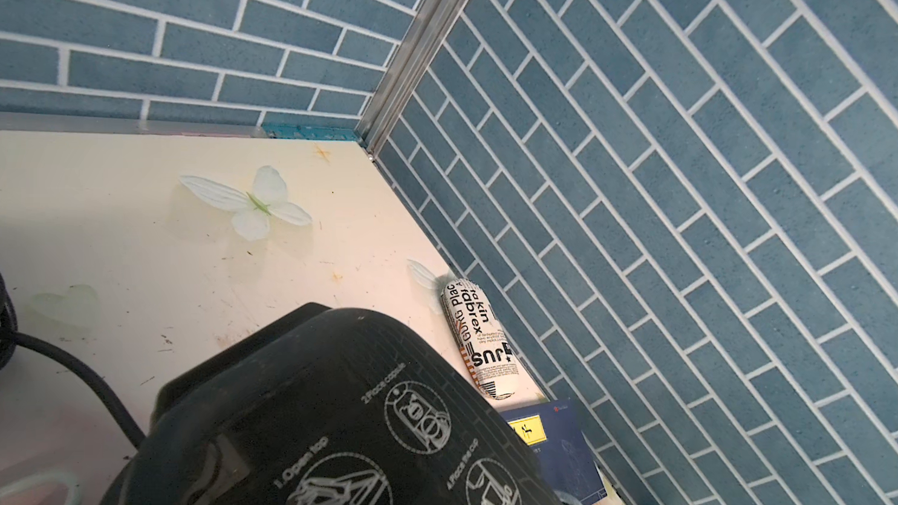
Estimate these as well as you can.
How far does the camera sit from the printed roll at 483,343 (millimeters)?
Depth: 495 mm.
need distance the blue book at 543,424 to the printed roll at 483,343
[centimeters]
The distance is about 13.0 cm.
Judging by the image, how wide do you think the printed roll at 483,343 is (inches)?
2.5 in
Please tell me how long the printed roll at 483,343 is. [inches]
I'd say 6.1 in.
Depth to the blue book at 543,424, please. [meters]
It's roughly 0.526 m from the lens.
